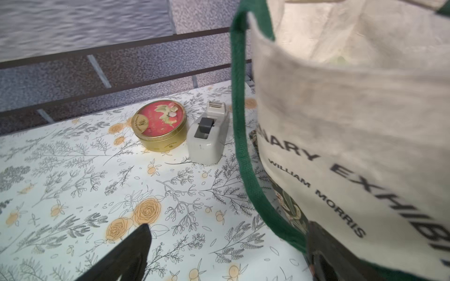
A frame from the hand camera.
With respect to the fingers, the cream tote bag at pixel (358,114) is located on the right.
